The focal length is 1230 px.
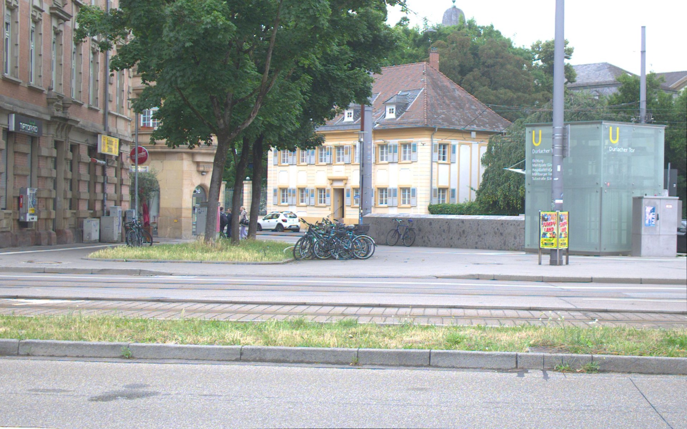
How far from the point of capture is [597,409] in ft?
28.1

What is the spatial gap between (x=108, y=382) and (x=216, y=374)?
90 cm

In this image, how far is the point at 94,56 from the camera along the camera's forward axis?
4505cm

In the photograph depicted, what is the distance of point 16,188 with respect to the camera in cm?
3581

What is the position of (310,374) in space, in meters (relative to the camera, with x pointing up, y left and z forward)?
(-1.34, 0.25, 10.02)

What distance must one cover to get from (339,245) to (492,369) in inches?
899

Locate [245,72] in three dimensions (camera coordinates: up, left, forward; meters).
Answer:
(3.53, 2.47, 31.60)

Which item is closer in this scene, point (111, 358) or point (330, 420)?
point (330, 420)

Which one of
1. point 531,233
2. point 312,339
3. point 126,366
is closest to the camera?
point 126,366

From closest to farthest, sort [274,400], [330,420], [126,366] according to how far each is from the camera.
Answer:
[330,420], [274,400], [126,366]

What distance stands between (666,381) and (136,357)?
4.44 meters

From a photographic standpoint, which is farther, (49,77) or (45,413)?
(49,77)

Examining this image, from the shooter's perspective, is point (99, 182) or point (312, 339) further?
point (99, 182)

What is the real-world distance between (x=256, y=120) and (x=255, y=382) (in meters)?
27.2

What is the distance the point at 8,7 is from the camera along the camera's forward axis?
34.4 meters

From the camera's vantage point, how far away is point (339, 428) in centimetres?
777

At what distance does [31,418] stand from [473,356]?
3763 millimetres

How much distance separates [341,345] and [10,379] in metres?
2.87

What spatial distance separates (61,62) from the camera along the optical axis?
40.7 metres

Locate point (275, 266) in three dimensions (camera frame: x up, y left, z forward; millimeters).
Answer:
(-1256, 1480, 27547)

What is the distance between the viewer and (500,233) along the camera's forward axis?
45.1 m

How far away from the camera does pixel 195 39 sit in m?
28.4

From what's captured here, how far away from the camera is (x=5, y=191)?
34443 millimetres
